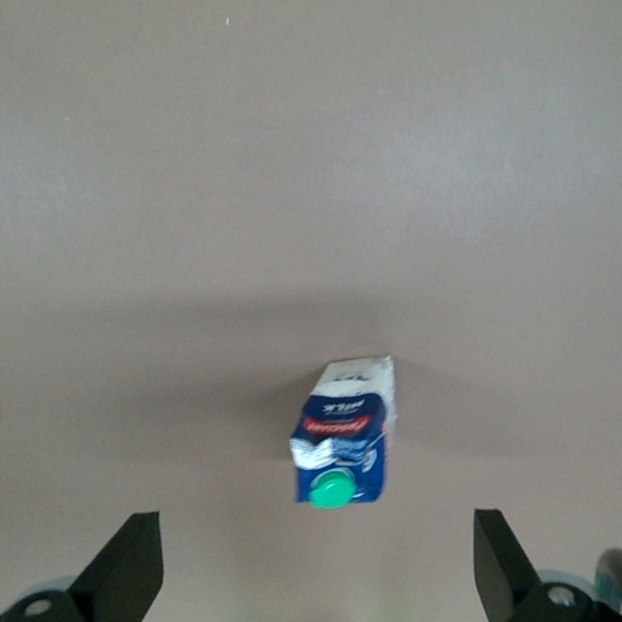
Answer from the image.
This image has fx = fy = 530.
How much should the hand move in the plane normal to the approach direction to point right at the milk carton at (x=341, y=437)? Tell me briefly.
Shift 5 mm right and 51 mm down.

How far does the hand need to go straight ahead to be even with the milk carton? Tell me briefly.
233 mm from the fingertips.

